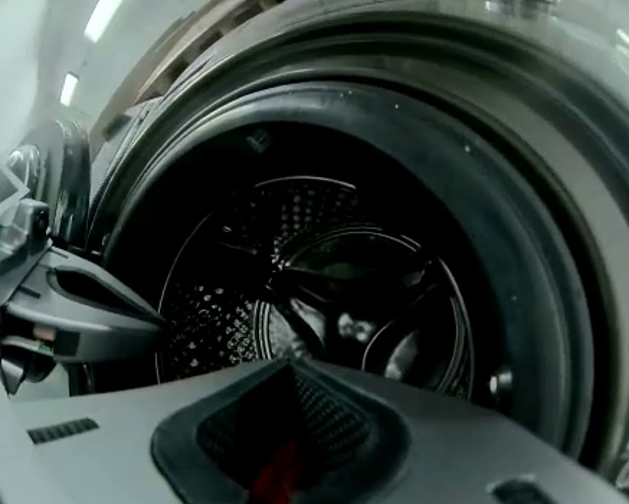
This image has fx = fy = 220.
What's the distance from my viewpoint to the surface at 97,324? around 81 mm
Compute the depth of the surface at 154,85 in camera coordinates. around 954 mm
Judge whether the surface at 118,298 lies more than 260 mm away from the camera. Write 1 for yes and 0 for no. 0
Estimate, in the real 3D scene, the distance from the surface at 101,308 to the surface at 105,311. around 4 mm
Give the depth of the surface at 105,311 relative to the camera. around 93 mm
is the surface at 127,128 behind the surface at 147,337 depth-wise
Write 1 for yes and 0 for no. 1
